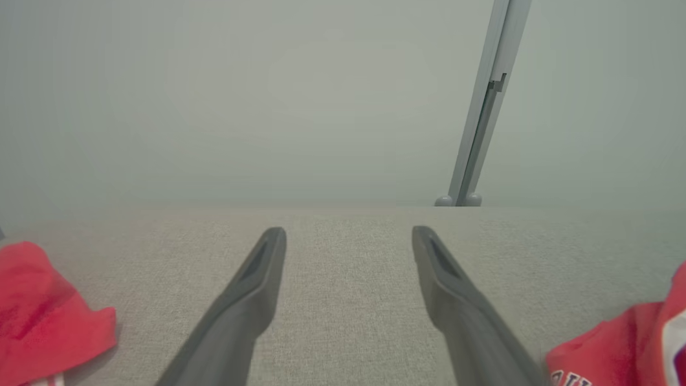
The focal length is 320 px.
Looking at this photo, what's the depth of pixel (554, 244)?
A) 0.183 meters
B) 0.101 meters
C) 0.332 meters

C

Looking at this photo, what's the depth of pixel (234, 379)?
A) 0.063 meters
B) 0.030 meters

A

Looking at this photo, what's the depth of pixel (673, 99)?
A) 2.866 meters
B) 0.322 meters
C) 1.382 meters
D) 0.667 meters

D

